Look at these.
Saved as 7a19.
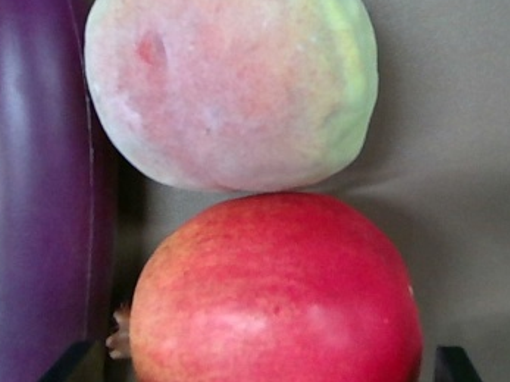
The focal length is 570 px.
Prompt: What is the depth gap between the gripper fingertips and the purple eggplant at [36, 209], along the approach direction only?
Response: Roughly 1.4 cm.

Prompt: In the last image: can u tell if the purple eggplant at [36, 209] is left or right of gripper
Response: Left.

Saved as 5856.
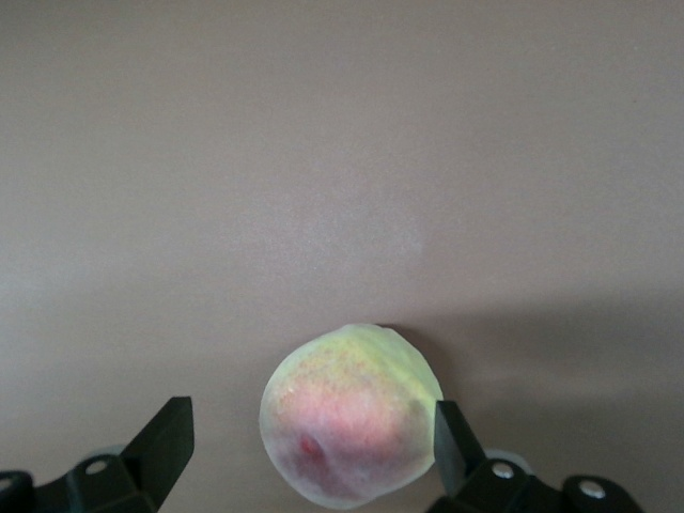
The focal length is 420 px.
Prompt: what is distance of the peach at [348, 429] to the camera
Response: Roughly 16.5 cm.

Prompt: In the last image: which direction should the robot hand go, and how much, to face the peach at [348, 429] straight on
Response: Right 1.2 cm, down 0.9 cm.

